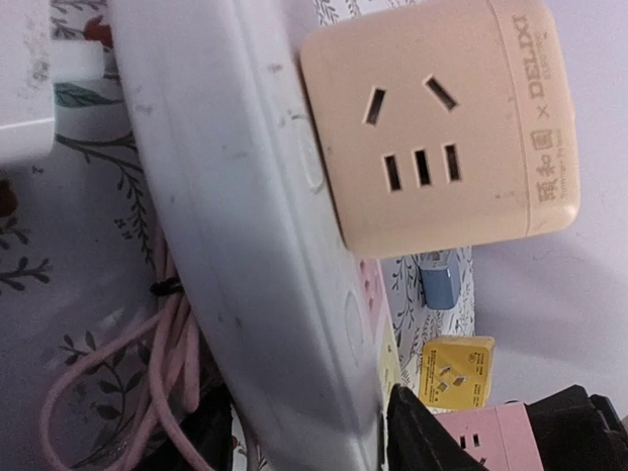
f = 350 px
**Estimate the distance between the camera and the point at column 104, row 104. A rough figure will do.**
0.07 meters.

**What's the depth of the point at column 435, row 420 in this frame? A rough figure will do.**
0.07 meters.

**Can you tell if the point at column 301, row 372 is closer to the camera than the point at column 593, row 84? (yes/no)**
Yes.

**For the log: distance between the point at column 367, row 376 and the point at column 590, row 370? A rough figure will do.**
0.70 meters.

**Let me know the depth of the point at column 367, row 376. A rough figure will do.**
0.08 meters.

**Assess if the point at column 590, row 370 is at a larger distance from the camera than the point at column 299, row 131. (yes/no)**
Yes.

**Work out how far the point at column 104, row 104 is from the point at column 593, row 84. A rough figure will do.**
0.61 meters.

